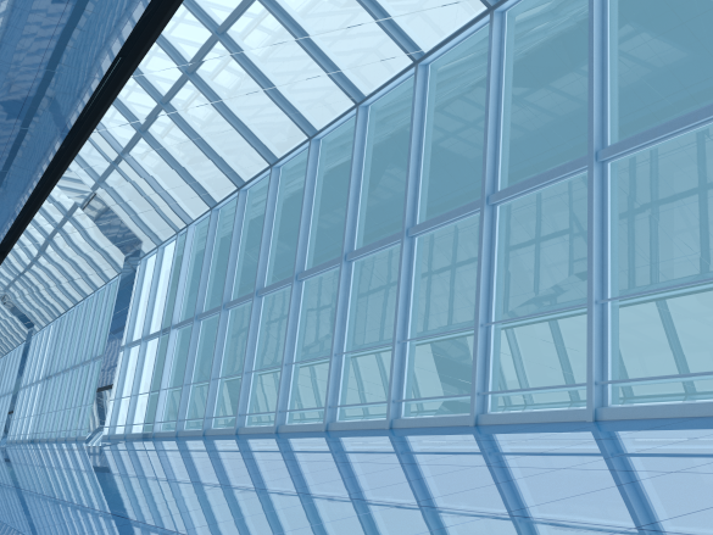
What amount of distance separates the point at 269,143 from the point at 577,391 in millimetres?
28014

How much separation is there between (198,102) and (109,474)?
14.8 ft

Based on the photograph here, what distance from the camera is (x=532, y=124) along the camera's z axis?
44.8m

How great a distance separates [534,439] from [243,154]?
919 centimetres

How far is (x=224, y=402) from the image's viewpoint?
3528cm

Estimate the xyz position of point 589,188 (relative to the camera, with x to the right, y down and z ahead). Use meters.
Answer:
(2.14, -0.74, 9.68)

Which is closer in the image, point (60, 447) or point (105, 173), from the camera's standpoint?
point (105, 173)

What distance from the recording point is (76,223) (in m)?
17.8

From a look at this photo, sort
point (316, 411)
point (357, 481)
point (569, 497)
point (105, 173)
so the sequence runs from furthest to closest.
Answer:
point (316, 411)
point (105, 173)
point (357, 481)
point (569, 497)

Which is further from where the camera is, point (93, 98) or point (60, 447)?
point (60, 447)

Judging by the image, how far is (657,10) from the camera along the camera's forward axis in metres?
50.4

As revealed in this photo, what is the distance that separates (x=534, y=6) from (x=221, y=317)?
105ft

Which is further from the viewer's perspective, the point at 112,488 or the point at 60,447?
the point at 60,447

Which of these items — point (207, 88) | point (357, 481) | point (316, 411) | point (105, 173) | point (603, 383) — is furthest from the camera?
point (316, 411)

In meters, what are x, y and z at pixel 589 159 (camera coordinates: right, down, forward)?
(2.17, -1.01, 9.74)

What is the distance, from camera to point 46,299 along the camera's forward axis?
31.6 m

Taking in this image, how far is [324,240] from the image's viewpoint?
120 ft

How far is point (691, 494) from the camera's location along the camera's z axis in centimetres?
477

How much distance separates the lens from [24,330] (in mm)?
43870

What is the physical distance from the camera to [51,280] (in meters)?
26.5

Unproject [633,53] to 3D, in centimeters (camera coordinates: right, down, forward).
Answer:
(1336, -1020, 4914)

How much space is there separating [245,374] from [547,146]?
95.2ft

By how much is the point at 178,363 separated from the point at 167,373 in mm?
15458
